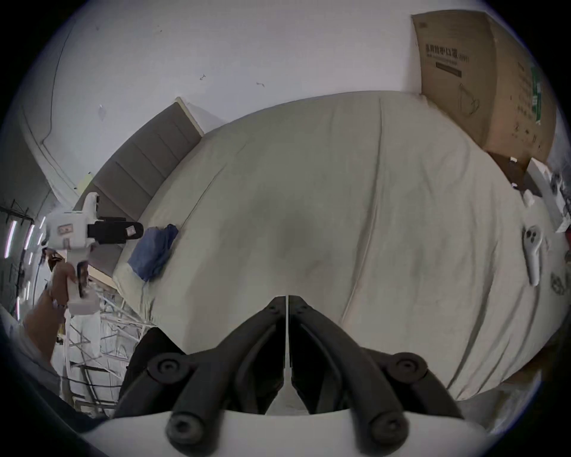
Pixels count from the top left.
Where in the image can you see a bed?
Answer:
column 309, row 192
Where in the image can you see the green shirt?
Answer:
Not found
